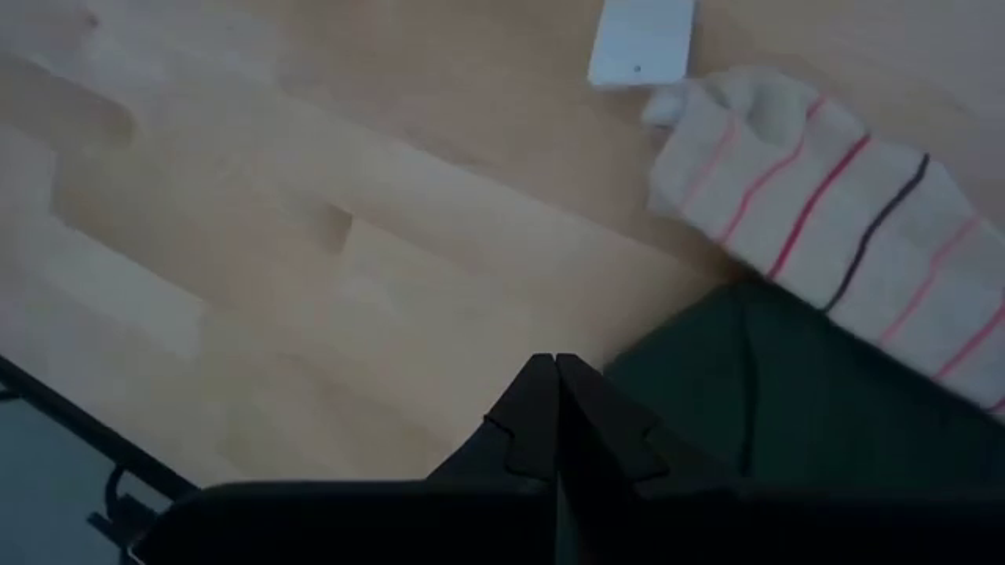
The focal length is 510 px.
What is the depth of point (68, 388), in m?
0.350
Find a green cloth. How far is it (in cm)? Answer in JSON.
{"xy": [785, 394], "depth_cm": 17.5}
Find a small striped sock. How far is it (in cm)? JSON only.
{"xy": [817, 195], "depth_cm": 17.9}
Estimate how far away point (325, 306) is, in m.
0.275
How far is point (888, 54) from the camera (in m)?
0.185
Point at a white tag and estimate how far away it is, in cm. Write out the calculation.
Position in the image: (643, 40)
Edge pixels: (594, 44), (690, 44)
Size in the image = 690 − 594 = 96 px
Actual size ≈ 3.5 cm
Depth = focal length × actual size / size in the image = 510 × 3.5 / 96 = 18.6 cm
